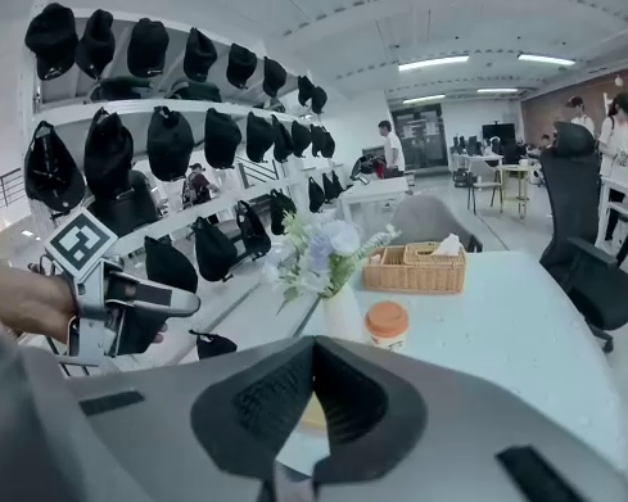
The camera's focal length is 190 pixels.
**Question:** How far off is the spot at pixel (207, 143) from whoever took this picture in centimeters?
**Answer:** around 66.3 cm

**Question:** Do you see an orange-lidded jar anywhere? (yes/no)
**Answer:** yes

